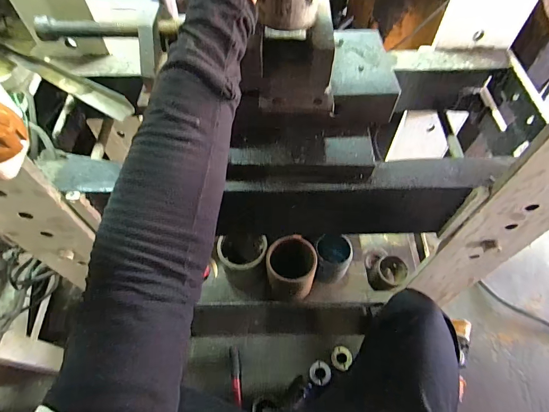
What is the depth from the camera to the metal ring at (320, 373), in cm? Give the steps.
Edges: (320, 360), (320, 386)
Actual size across the line of sight ≈ 6.2 cm
Size in the image = 386 - 360 = 26 px
Focal length ≈ 340 px
Depth = focal length × actual size / size in the image = 340 × 6.2 / 26 = 81.1 cm
